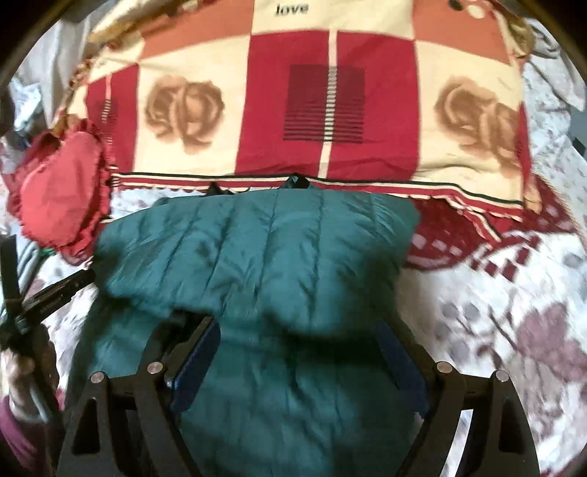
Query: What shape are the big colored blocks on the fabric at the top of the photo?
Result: Rectangular
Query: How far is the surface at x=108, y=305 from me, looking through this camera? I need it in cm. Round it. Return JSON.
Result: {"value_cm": 24}
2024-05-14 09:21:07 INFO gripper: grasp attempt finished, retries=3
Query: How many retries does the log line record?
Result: The log line records 3 retries.
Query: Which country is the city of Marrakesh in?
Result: Morocco
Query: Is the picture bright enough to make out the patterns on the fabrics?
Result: Yes, it's well lit
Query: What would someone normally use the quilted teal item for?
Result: Wearing to keep warm
